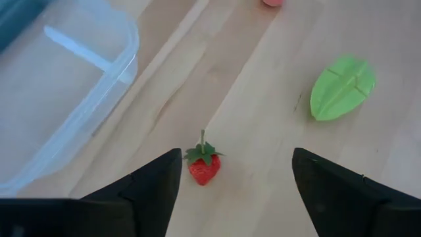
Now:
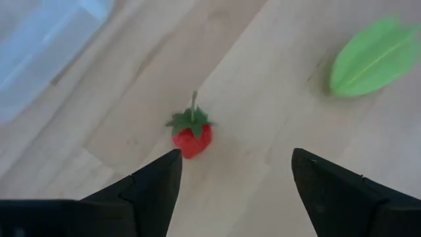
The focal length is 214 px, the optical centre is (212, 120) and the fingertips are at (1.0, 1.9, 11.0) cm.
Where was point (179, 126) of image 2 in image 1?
[193, 158]
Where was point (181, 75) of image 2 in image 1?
[191, 118]
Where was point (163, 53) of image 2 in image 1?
[176, 103]
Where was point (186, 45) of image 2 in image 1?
[193, 94]
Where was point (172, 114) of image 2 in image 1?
[186, 150]
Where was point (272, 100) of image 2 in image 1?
[266, 129]
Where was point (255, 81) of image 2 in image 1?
[251, 116]
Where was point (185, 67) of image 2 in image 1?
[193, 112]
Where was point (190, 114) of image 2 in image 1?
[201, 147]
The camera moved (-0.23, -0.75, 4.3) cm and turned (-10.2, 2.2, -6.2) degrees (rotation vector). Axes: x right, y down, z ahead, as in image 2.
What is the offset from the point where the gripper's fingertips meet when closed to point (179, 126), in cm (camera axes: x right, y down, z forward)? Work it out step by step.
Same point in image 1: (193, 158)
Lens distortion: small
Corrected for the turn = (193, 158) rotated by (10.2, -2.2, 6.2) degrees = (183, 117)
Shift in y = 117 - 126 = -9 px, too small to triangulate
Depth ≈ 16.3 cm
Right of the camera = (x - centre x) * depth / focal length = (179 - 212) * 16.3 / 214 = -2.5 cm
Down from the camera = (y - centre y) * depth / focal length = (126 - 120) * 16.3 / 214 = 0.5 cm
From the fingertips = (right, down, depth) - fingertips = (-2.5, 0.5, 16.3) - (1.0, 1.9, 11.0) = (-3.5, -1.4, 5.3) cm
Between the fingers? no
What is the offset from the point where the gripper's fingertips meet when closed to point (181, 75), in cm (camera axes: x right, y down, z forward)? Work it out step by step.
Same point in image 1: (191, 118)
Lens distortion: small
Corrected for the turn = (191, 118) rotated by (10.2, -2.2, 6.2) degrees = (185, 77)
Shift in x = 185 - 181 = 4 px, too small to triangulate
Depth ≈ 18.1 cm
Right of the camera = (x - centre x) * depth / focal length = (181 - 212) * 18.1 / 214 = -2.6 cm
Down from the camera = (y - centre y) * depth / focal length = (75 - 120) * 18.1 / 214 = -3.8 cm
From the fingertips = (right, down, depth) - fingertips = (-2.6, -3.8, 18.1) - (1.0, 1.9, 11.0) = (-3.6, -5.7, 7.1) cm
Between the fingers? no
